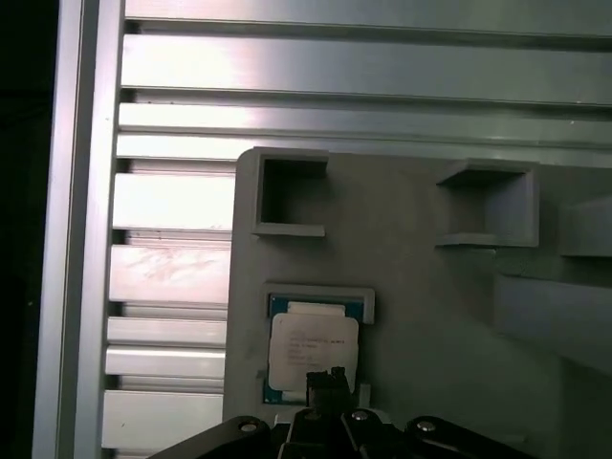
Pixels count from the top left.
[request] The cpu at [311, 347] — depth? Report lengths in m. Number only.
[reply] 0.186
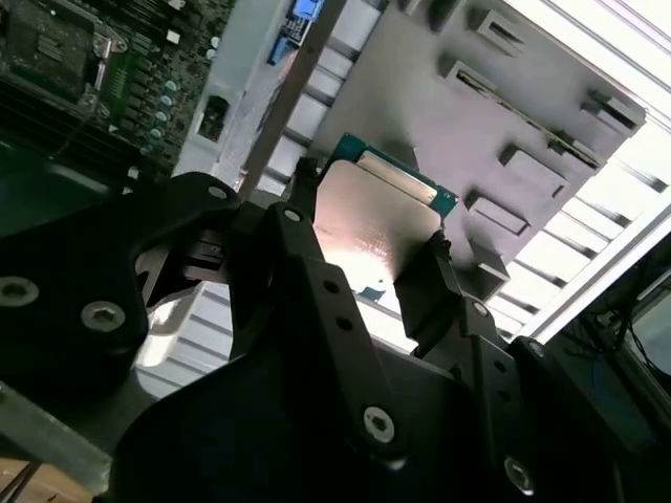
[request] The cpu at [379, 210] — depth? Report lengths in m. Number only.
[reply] 0.143
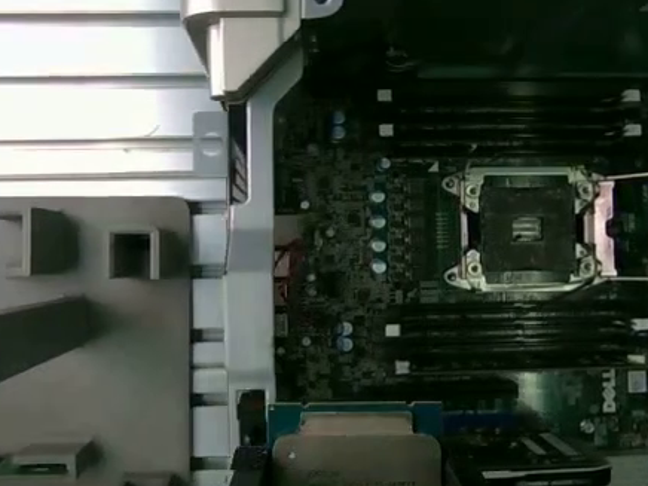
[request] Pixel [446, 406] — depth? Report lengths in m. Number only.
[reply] 0.355
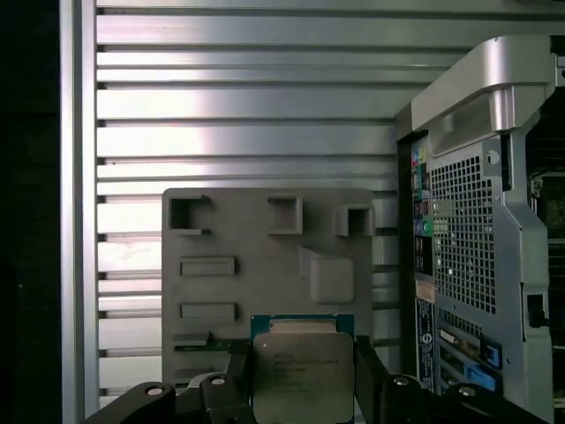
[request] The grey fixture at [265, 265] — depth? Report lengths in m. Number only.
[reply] 0.363
